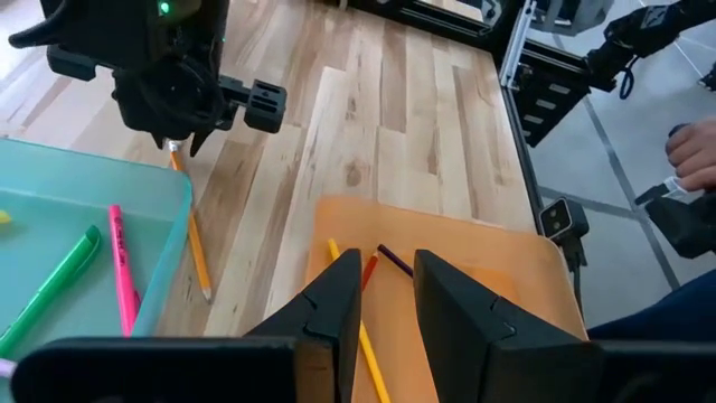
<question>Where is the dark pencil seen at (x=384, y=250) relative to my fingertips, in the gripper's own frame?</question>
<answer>1.4 centimeters to the right, then 11.7 centimeters down, then 24.0 centimeters forward</answer>
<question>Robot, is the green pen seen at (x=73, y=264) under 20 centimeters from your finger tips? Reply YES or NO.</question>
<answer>NO</answer>
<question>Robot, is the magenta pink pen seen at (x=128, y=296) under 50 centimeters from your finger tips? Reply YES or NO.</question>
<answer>YES</answer>
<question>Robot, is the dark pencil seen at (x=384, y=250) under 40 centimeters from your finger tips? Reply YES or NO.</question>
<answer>YES</answer>
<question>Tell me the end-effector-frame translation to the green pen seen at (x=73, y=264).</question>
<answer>24.1 centimeters to the left, then 8.8 centimeters down, then 15.7 centimeters forward</answer>
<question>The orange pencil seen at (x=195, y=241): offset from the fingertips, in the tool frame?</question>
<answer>16.2 centimeters to the left, then 8.9 centimeters down, then 20.1 centimeters forward</answer>
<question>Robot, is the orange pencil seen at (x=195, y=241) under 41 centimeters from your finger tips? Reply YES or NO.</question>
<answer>YES</answer>
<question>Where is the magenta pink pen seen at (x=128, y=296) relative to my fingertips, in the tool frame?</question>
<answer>19.5 centimeters to the left, then 11.0 centimeters down, then 14.6 centimeters forward</answer>
